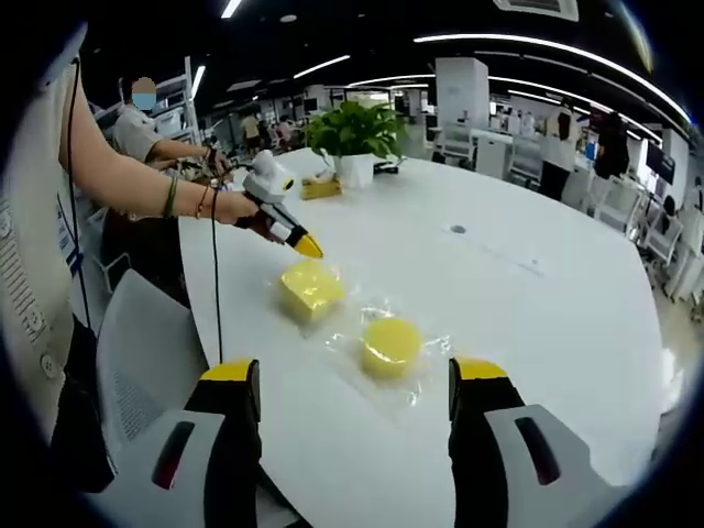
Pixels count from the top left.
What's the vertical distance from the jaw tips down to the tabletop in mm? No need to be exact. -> 164 millimeters
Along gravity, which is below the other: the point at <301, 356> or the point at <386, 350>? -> the point at <301, 356>
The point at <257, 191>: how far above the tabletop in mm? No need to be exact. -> 186 millimeters
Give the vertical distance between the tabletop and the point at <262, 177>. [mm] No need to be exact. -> 205 millimeters
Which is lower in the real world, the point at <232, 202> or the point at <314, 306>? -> the point at <314, 306>
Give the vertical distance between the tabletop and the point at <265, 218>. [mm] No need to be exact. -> 142 millimeters
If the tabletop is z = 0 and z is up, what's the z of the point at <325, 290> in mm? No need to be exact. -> 39 millimeters
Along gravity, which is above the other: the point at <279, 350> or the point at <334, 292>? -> the point at <334, 292>
